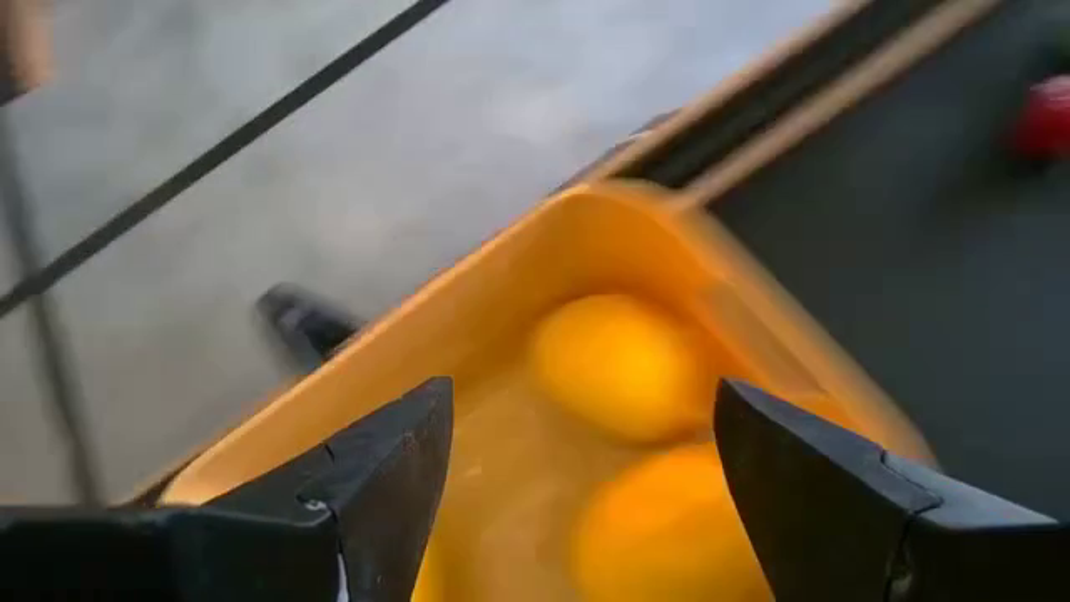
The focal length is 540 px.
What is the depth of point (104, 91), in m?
1.668
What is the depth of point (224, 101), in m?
1.521
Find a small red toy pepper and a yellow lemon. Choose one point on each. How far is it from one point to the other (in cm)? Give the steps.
Small red toy pepper: pixel (1042, 132), depth ≈ 22.1 cm
Yellow lemon: pixel (614, 353), depth ≈ 19.6 cm
Gap in the image plane ≈ 20.1 cm
Depth gap = 22.1 − 19.6 = 2.5 cm
Total distance = √(gap in the image plane² + depth gap²) = √(20.1² + 2.5²) = 20.3 cm
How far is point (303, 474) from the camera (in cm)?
6.5
